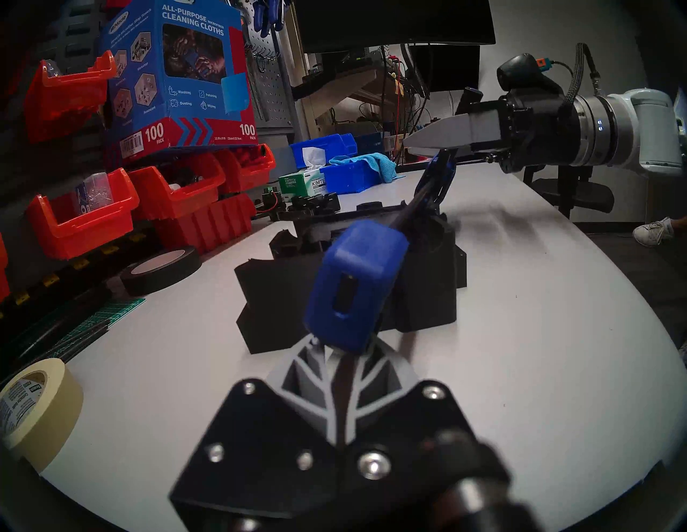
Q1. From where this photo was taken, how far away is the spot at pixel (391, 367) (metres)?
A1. 0.089 metres.

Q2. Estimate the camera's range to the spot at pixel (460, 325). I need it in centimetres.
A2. 15.2 centimetres.

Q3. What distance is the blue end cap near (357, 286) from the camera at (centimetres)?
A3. 8.7 centimetres.

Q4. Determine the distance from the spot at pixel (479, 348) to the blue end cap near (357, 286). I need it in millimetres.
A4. 89 millimetres.

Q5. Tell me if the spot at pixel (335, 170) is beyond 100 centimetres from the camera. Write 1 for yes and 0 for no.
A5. 0

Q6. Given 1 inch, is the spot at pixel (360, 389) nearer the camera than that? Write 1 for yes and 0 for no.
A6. 0

